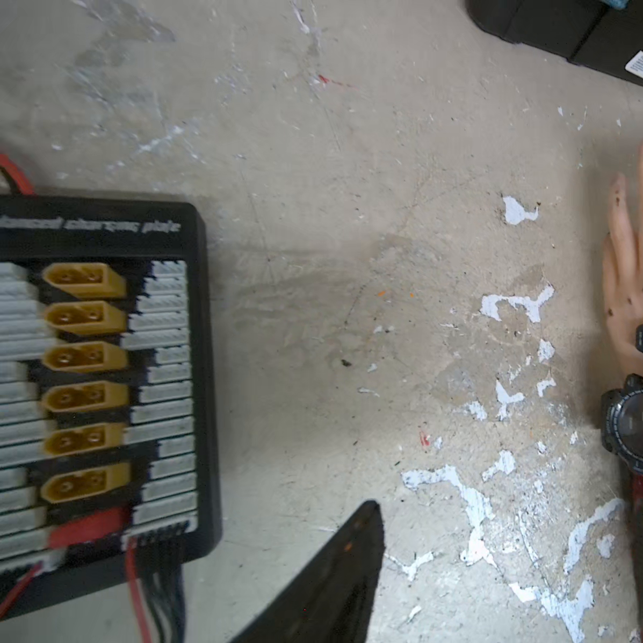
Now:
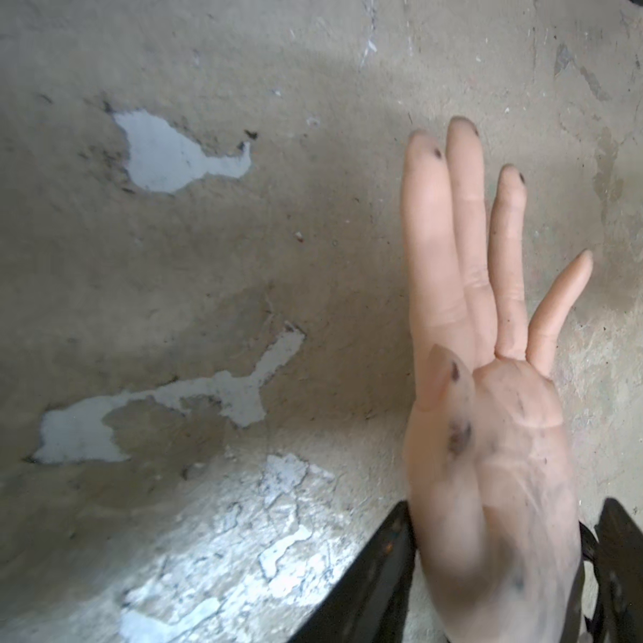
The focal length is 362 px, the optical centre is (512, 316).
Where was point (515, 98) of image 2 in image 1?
out of view
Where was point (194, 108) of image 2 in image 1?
[523, 194]
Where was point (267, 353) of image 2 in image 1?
[542, 292]
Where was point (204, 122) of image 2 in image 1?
[526, 199]
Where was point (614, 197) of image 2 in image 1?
out of view
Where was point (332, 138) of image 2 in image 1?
[566, 204]
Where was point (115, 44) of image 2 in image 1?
[505, 174]
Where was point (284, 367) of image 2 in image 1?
[547, 301]
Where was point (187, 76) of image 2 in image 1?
[522, 182]
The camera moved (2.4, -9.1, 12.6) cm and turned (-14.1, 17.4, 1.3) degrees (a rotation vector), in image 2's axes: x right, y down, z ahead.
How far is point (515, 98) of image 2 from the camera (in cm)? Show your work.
In image 1: out of view, so can't triangulate
Depth ≈ 21.3 cm
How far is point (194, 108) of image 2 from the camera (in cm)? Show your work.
In image 1: (523, 194)
Lens distortion: small, but non-square pixels can throw off triangulation
Depth ≈ 11.0 cm
